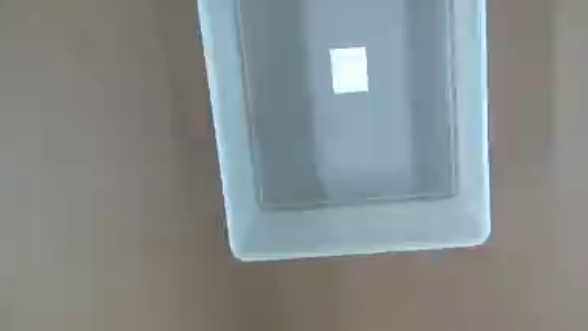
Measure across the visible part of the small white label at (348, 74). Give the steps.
Real size ~ 4.6 cm
Edge pixels: (347, 47), (350, 93)
Apparent size = sqrt((350 - 347)**2 + (93 - 47)**2) = 46 px
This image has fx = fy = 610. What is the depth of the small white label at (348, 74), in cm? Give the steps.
Depth = focal length * real size / apparent size = 610 * 4.6 / 46 = 61.0 cm
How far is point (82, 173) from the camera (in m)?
0.64
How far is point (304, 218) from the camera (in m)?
0.63
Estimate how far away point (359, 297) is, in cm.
67.2
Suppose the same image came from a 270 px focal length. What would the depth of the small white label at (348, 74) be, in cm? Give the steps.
Depth = focal length * real size / apparent size = 270 * 4.6 / 46 = 27.0 cm
